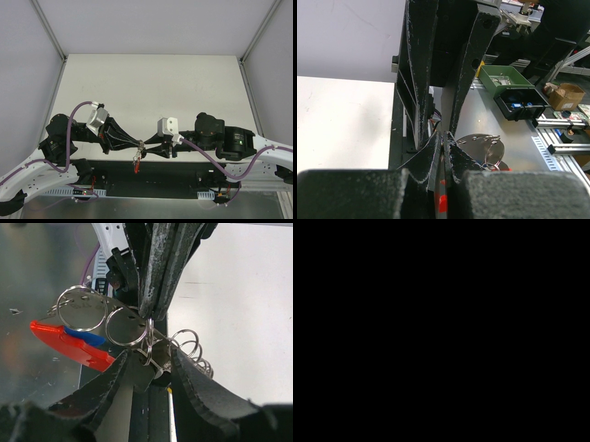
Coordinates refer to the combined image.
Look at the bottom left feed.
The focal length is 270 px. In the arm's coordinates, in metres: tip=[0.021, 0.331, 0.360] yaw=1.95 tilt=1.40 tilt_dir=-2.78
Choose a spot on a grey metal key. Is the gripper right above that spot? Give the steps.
Grey metal key: pixel (142, 375)
Going straight down, the gripper lands at: (150, 361)
Offset right in the image: about -0.004 m
Offset up in the image: about -0.008 m
Image right, in the arm's axes = (cos(yaw), sin(yaw)) = (cos(1.95), sin(1.95)) = (-0.370, 0.929)
Image up, in the arm's axes = (-sin(yaw), cos(yaw)) = (-0.929, -0.370)
Move = offset right * image right + offset up * image up = -0.004 * (-0.370, 0.929) + (-0.008) * (-0.929, -0.370) = (0.009, -0.001) m
Target = tip + move = (0.021, 0.331) + (0.009, -0.001) = (0.030, 0.330) m
Length of the move = sqrt(0.009^2 + (-0.001)^2) = 0.009 m
Lined up (within 0.02 m)? 0.009 < 0.02, so yes
